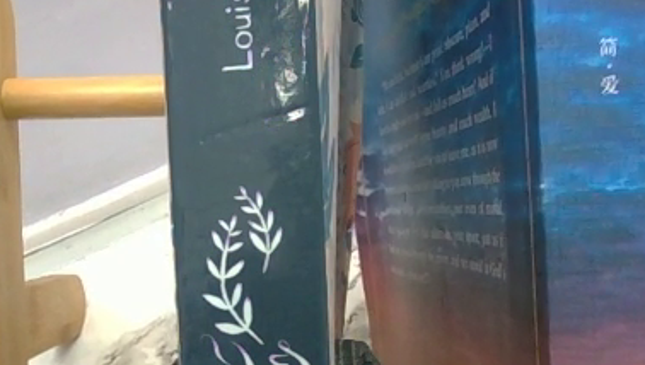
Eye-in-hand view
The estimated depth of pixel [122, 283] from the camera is 14 inches.
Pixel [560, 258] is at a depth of 5 inches.
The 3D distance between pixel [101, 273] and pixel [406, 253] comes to 8 inches.
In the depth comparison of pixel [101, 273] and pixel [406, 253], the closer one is pixel [406, 253].
